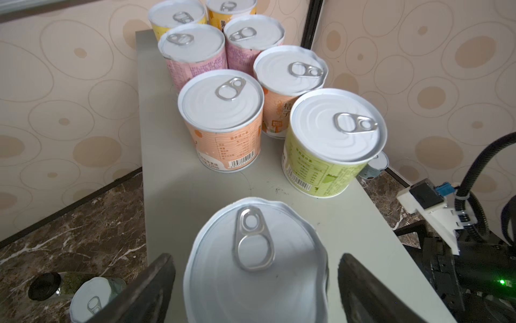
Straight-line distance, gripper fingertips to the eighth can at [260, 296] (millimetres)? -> 12
